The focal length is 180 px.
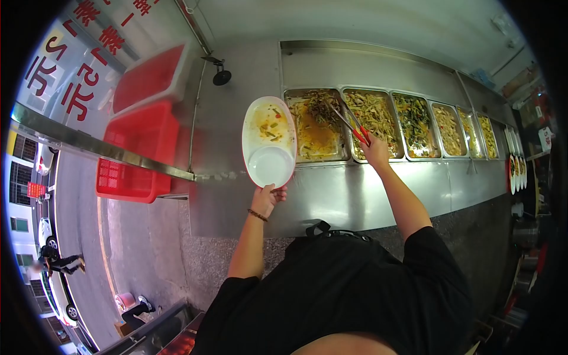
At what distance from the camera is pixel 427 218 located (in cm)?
33.8

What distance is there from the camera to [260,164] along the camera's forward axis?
0.567m

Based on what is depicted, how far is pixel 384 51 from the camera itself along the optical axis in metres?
0.725

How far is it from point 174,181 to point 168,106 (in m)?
0.320

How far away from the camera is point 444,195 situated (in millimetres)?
601

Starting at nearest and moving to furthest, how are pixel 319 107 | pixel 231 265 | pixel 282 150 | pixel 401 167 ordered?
pixel 231 265
pixel 282 150
pixel 401 167
pixel 319 107

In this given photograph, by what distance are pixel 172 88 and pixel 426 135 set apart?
3.904 feet

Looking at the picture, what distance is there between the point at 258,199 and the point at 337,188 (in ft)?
0.958

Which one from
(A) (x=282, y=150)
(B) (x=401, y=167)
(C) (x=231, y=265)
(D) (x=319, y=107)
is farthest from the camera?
(D) (x=319, y=107)

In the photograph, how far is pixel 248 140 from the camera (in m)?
0.605

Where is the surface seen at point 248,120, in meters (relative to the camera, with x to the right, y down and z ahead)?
(-0.129, -0.212, 0.613)

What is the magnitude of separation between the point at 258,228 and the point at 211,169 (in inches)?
13.01

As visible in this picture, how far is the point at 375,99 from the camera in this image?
2.344 feet

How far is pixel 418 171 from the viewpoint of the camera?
613mm

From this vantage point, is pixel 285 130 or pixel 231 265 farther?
pixel 285 130

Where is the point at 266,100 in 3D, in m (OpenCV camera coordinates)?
(-0.066, -0.296, 0.629)

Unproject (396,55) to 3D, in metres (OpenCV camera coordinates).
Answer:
(0.654, -0.732, 0.725)

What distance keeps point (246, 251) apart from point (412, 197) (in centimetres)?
47.0

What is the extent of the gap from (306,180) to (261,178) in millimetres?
175

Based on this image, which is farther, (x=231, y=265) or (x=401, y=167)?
(x=401, y=167)

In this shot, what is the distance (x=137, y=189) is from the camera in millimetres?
681

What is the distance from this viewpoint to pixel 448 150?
651mm
